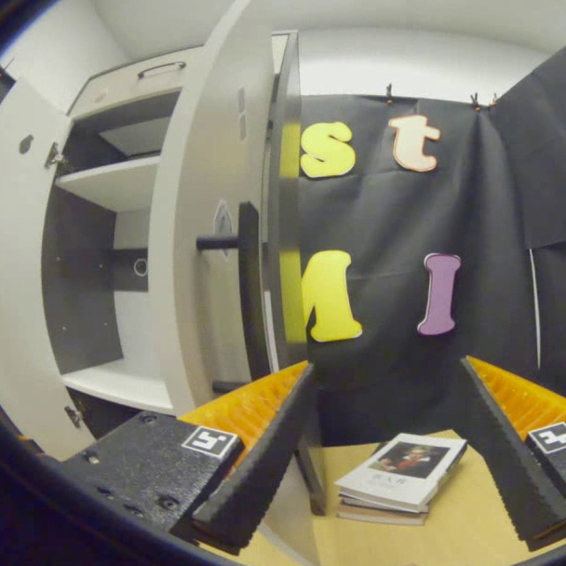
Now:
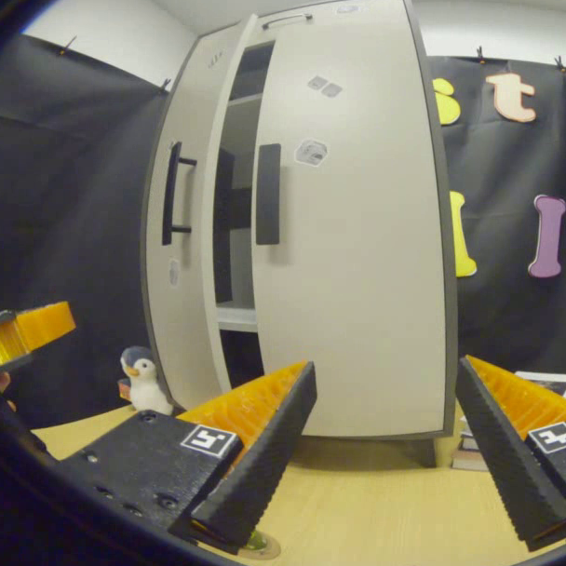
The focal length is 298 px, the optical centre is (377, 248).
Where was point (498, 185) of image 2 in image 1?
[388, 242]
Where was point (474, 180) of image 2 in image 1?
[361, 237]
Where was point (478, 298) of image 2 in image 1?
[364, 358]
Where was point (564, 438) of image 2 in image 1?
on the gripper
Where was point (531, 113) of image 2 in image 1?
[431, 160]
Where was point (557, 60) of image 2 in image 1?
[472, 98]
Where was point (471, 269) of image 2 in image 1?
[356, 331]
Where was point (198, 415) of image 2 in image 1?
on the gripper
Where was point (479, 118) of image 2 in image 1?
[375, 168]
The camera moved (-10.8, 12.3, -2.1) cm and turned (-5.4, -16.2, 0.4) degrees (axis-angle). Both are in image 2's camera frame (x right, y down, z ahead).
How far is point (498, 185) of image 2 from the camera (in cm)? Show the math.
In image 1: (388, 242)
Lens distortion: too large to triangulate
Estimated depth ≈ 88.0 cm
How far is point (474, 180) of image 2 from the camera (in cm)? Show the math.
In image 1: (361, 237)
Lens distortion: too large to triangulate
Estimated depth ≈ 89.0 cm
